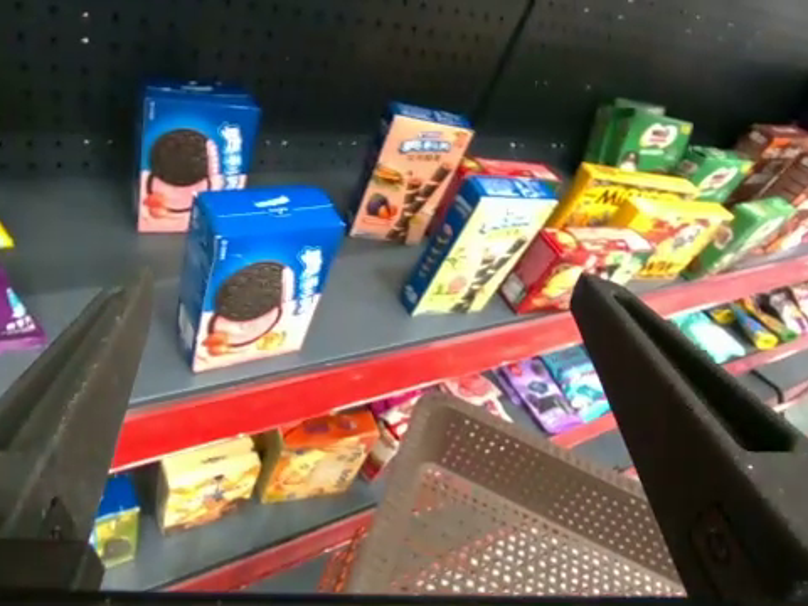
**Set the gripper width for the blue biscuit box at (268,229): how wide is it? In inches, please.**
4.2 inches.

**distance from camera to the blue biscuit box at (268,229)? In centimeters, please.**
36.4 centimeters.

